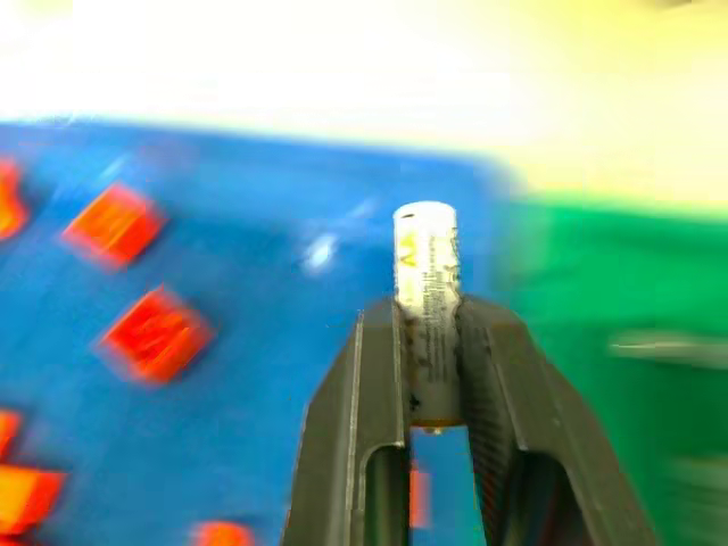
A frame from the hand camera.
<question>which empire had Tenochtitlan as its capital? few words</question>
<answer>The Aztec Empire</answer>
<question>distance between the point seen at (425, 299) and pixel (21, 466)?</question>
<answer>206 mm</answer>
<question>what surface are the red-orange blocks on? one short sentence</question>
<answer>They're on a smooth blue surface, possibly a tray or mat.</answer>
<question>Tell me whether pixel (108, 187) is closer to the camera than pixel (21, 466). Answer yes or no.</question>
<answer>no</answer>
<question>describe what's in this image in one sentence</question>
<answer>A dark two-fingered gripper is holding a white cylindrical battery upright, with a blurry blue area dotted with red-orange blocks and a green area behind it.</answer>
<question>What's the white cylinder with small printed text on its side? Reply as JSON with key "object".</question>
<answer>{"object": "battery"}</answer>
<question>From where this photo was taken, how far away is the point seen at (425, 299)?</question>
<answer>90 mm</answer>
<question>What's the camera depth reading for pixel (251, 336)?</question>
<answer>211 mm</answer>
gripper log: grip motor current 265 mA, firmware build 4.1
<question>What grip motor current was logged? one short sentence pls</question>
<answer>The logged grip motor current was 265 mA.</answer>
